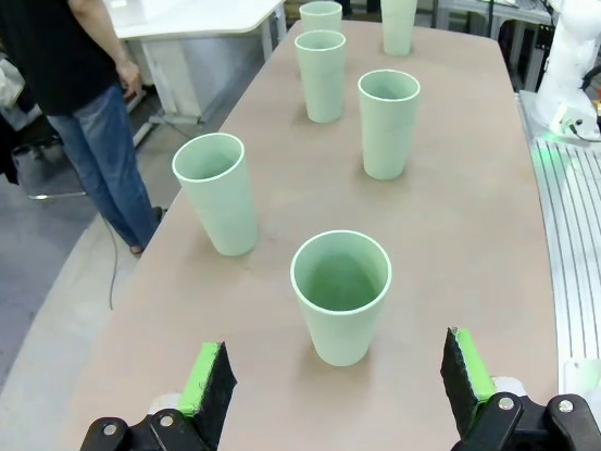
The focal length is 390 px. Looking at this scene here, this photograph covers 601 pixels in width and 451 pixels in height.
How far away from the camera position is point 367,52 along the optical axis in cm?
92.9

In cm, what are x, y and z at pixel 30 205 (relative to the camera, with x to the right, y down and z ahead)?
(-171.7, -12.7, 210.6)

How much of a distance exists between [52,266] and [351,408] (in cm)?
192.0

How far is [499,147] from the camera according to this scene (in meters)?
0.666

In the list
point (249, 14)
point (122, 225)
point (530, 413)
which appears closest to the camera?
point (530, 413)

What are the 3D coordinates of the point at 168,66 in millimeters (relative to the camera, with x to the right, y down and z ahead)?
(-778, -935, 2116)

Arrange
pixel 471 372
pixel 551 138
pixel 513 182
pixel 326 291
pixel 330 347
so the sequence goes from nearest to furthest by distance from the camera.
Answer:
1. pixel 471 372
2. pixel 330 347
3. pixel 326 291
4. pixel 513 182
5. pixel 551 138

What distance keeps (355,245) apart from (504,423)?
0.969ft

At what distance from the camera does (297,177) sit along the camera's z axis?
65.5 centimetres

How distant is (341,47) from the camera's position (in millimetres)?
625

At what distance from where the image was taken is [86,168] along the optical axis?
1.303 meters

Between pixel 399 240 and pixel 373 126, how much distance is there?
16.9 cm

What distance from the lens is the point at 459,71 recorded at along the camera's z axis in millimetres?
853

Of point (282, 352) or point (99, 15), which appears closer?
point (282, 352)

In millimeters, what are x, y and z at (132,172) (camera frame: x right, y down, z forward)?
(-625, -198, 1368)

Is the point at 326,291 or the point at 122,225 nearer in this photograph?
the point at 326,291

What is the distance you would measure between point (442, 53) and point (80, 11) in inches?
38.81

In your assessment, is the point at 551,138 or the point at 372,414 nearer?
the point at 372,414

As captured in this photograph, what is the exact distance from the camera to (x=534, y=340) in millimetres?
432

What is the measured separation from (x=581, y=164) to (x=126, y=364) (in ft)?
3.498

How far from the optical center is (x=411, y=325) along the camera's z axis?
46.9 centimetres

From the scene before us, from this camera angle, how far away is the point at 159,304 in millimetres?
519

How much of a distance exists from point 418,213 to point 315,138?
249 mm
